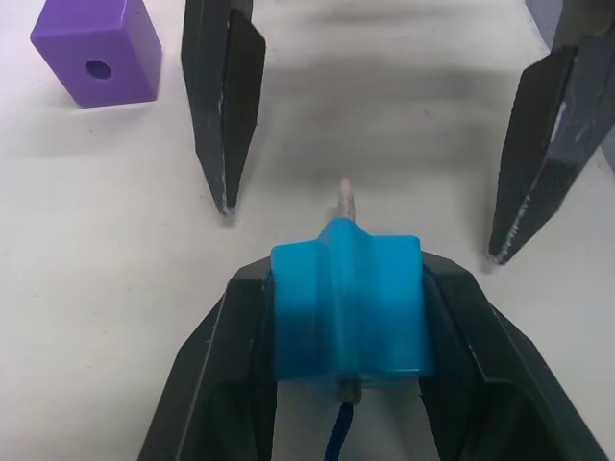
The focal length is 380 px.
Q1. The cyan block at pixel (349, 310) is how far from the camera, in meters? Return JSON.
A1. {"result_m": 0.071}

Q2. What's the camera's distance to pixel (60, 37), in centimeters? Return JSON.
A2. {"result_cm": 11.7}

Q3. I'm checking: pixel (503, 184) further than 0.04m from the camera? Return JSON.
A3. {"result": true}

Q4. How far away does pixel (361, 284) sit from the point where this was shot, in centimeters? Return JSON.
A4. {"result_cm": 7.4}

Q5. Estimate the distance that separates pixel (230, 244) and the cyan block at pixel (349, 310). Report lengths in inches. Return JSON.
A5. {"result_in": 2.0}

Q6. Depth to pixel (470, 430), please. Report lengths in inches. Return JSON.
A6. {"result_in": 2.4}

